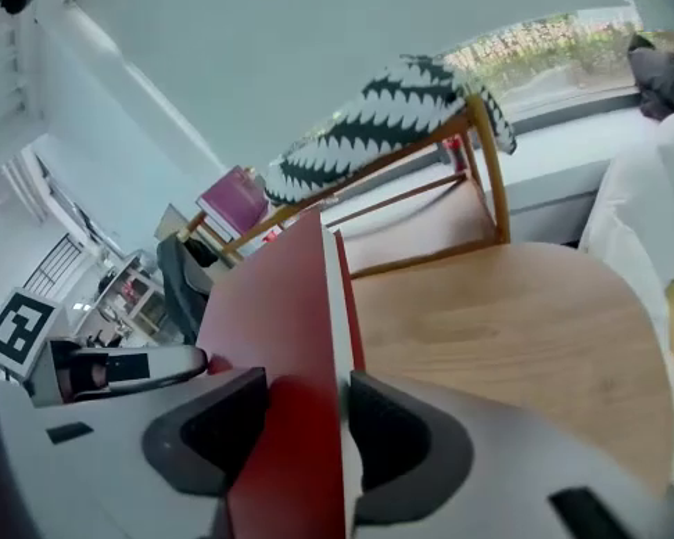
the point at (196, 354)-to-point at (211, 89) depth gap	48.1 cm
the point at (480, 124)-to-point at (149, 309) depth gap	182.4 cm
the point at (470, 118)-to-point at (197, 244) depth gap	63.4 cm
